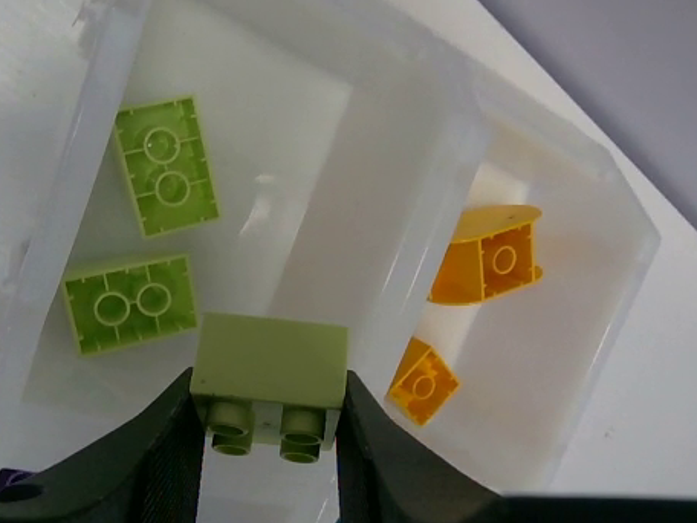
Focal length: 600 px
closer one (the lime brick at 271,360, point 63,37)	the lime brick at 271,360
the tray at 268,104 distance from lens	25.2 cm
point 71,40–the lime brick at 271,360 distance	15.7 cm
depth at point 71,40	21.4 cm
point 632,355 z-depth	40.5 cm
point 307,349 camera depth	13.2 cm
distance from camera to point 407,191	21.6 cm
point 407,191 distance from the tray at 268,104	7.6 cm
